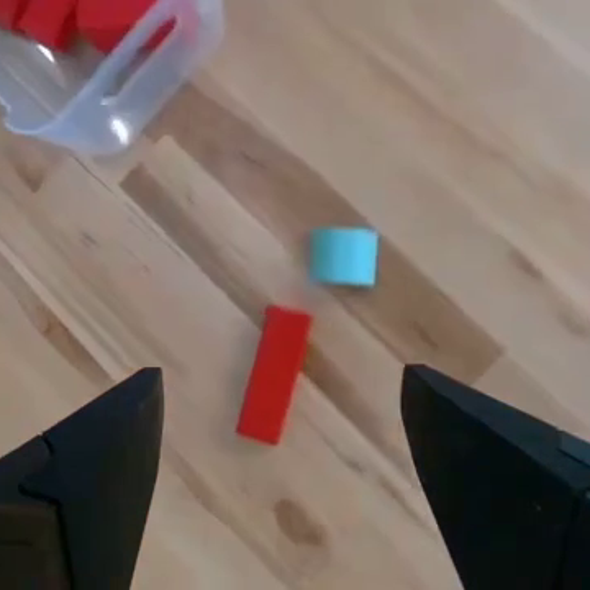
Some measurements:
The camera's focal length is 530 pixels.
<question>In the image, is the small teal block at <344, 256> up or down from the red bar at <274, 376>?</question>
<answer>up</answer>
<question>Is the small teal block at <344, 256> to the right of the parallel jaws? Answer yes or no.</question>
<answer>yes</answer>
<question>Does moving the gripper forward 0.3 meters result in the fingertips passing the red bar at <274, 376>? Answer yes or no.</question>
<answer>yes</answer>
